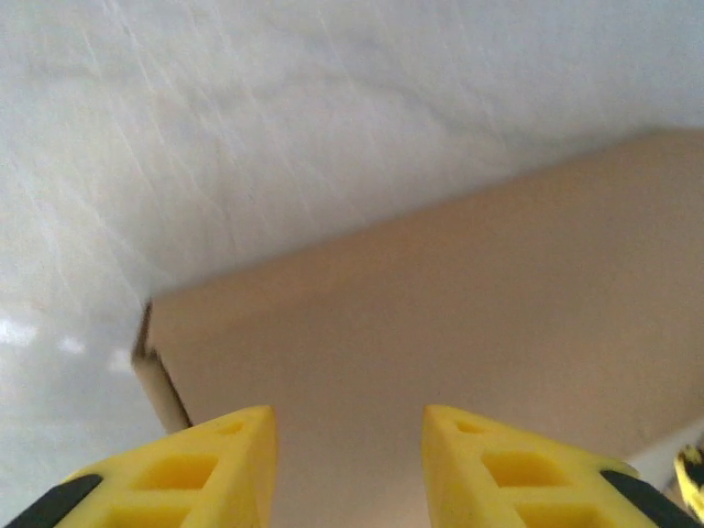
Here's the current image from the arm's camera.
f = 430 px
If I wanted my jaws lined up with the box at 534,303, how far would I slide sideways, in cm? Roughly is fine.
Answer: Right by 8 centimeters
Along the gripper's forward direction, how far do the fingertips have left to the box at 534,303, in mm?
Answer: 82 millimeters
